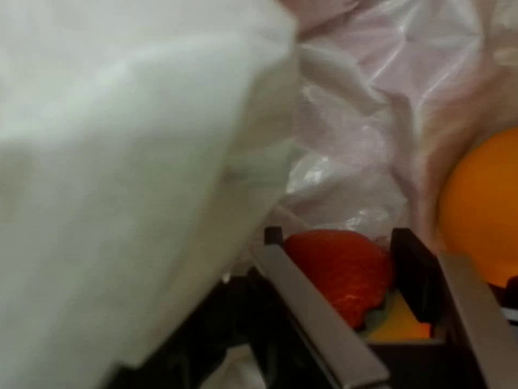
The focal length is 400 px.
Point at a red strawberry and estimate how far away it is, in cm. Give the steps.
Pixel: (345, 263)
Edges: (316, 230), (380, 303)
Apparent size = sqrt((380 - 316)^2 + (303 - 230)^2) = 97 px
Actual size: about 3.5 cm
Depth = focal length * actual size / apparent size = 400 * 3.5 / 97 = 14.4 cm
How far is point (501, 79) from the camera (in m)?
0.16
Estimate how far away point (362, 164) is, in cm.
17.3
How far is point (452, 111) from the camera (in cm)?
16.2
